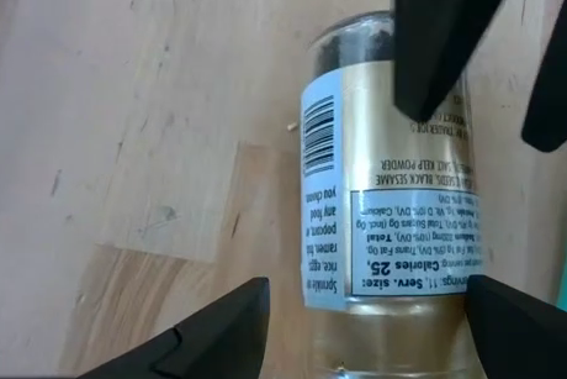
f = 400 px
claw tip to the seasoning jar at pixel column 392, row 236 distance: 0.017 metres
